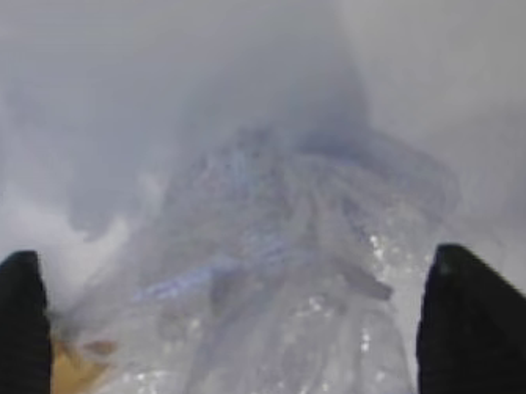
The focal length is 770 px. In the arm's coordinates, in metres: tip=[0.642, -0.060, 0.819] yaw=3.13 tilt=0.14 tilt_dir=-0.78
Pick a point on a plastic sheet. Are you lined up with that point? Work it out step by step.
Plastic sheet: at (266, 342)
Going straight down, the gripper lands at: (239, 204)
Error right in the image: about 0.005 m
Error up in the image: about -0.028 m
Image right, in the arm's axes = (cos(yaw), sin(yaw)) = (cos(3.13), sin(3.13)) = (-1.000, 0.012)
Image up, in the arm's axes = (-sin(yaw), cos(yaw)) = (-0.012, -1.000)
Move = error right * image right + error up * image up = 0.005 * (-1.000, 0.012) + (-0.028) * (-0.012, -1.000) = (-0.005, 0.028) m
Target = tip + move = (0.642, -0.060) + (-0.005, 0.028) = (0.637, -0.032) m
Distance to move = sqrt((-0.005)^2 + 0.028^2) = 0.028 m
Lined up (within 0.02 m)? 0.028 >= 0.02, so no
